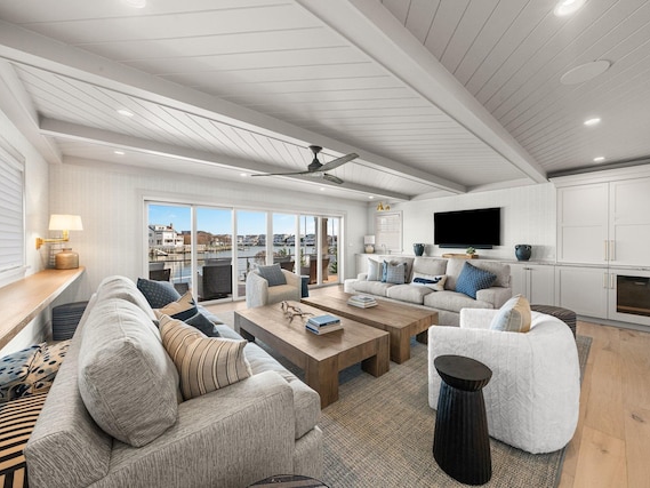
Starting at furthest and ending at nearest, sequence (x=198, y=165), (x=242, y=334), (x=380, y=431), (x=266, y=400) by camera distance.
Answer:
(x=198, y=165), (x=242, y=334), (x=380, y=431), (x=266, y=400)

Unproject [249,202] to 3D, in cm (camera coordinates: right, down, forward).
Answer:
(-149, -82, 557)

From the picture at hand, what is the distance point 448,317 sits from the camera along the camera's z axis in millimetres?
3715

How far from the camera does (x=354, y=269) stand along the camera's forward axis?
777cm

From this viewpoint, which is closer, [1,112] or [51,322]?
[1,112]

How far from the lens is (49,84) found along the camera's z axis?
80.5 inches

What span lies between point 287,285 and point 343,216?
328 cm

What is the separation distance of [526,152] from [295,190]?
162 inches

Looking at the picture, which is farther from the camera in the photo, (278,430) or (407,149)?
(407,149)

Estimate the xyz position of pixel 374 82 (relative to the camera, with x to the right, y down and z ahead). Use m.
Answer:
(0.35, -1.15, 1.99)

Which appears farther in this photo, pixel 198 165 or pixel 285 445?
pixel 198 165

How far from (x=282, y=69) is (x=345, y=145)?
62.4 inches

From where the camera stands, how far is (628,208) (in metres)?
3.95

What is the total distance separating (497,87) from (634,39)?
2.27 ft

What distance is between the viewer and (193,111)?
87.8 inches

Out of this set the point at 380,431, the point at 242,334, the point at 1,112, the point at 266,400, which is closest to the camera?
the point at 266,400

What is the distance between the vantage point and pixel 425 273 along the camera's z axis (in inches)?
189

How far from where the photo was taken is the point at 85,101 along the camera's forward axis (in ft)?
7.54

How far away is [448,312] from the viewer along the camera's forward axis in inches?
148

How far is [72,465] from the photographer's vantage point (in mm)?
795

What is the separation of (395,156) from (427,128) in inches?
41.4

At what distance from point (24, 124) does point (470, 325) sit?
425 cm

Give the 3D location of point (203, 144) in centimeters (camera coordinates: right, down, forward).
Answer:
(-144, -118, 335)
